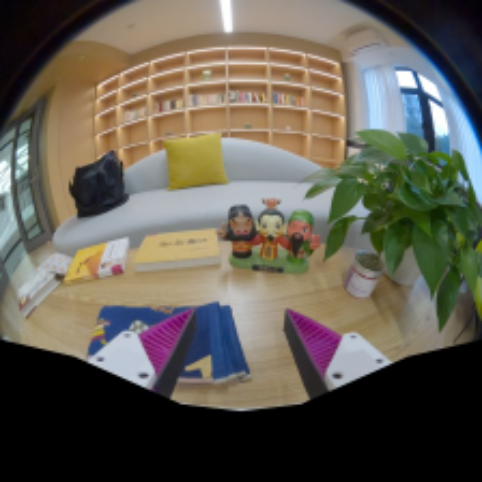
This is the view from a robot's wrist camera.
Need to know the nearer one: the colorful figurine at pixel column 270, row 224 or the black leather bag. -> the colorful figurine
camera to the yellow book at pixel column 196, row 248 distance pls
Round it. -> 43 cm
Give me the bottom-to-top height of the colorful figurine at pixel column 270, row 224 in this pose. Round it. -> 12 cm
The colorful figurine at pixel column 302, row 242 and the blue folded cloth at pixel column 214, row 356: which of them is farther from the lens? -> the colorful figurine
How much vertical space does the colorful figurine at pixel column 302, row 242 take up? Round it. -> 11 cm
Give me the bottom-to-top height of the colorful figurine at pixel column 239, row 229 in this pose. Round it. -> 11 cm
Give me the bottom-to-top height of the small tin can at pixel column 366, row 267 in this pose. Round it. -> 7 cm
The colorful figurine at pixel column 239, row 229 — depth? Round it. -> 38 cm
